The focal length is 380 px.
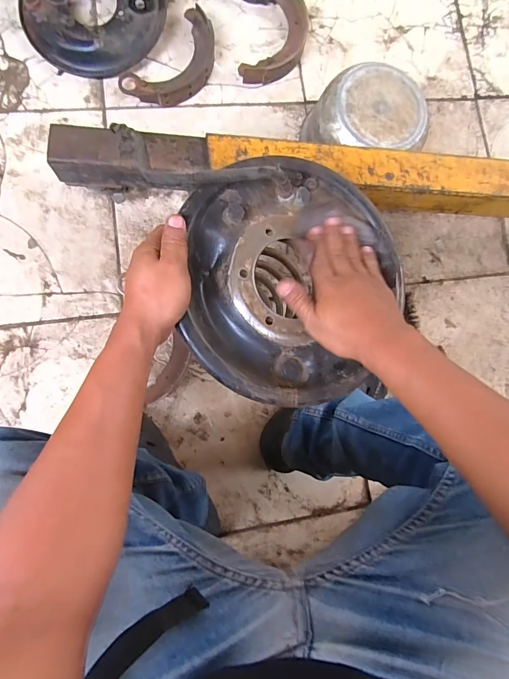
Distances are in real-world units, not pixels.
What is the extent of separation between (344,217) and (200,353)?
22.5 centimetres

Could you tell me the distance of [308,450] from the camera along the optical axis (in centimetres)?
58.2

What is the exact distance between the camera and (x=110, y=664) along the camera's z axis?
0.28 m

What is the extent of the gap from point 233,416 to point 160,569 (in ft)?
1.23

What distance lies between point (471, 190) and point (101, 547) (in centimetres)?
69.5

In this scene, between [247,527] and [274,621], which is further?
[247,527]

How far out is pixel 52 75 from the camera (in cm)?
70.0

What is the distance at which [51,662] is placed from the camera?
21.4 centimetres

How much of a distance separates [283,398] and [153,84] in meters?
0.66

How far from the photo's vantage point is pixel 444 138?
81.4 centimetres

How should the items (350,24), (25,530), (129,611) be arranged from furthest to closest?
(350,24) → (129,611) → (25,530)

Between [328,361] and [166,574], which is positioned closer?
[166,574]

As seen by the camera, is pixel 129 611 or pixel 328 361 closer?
pixel 129 611

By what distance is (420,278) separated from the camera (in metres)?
0.77

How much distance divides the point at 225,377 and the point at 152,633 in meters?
0.21

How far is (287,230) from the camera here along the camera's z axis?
42.1cm

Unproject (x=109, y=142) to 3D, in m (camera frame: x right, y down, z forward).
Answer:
(-0.211, -0.286, 0.543)

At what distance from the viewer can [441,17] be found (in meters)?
0.83

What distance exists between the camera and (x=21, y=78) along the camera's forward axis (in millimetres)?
695

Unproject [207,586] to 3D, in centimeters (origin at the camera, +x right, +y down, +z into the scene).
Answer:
(-4.1, 21.5, 34.0)

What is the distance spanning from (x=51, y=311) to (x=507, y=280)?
903mm

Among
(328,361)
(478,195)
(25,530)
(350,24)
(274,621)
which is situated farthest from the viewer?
(350,24)

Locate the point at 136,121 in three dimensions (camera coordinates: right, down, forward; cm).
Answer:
(-22.6, -41.7, 71.6)
